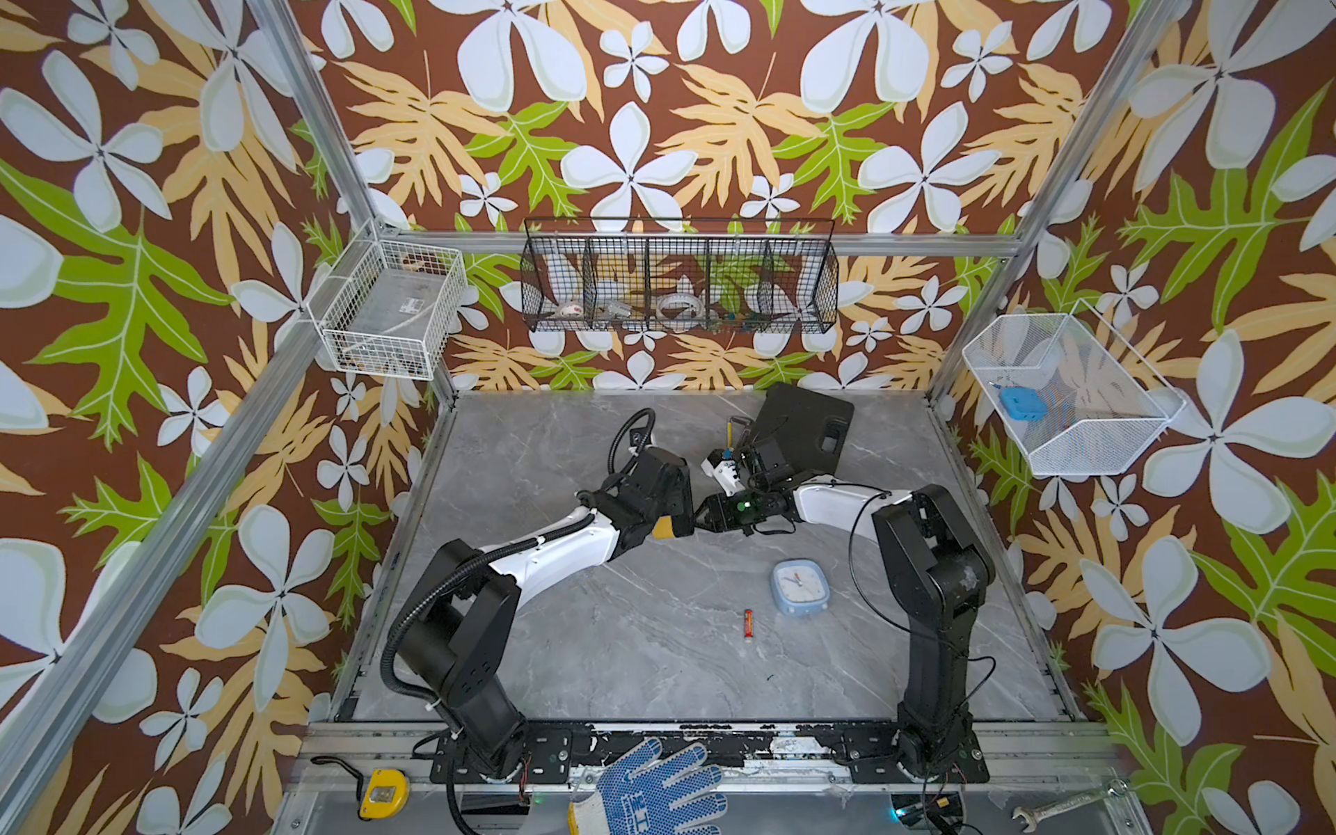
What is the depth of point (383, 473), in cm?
100.0
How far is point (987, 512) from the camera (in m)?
1.080
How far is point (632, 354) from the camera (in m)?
1.190
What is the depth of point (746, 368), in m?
1.213
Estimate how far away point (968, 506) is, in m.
1.049
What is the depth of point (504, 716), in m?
0.624
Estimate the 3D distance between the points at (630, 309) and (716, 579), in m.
0.532
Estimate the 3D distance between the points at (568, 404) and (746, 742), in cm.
79.0
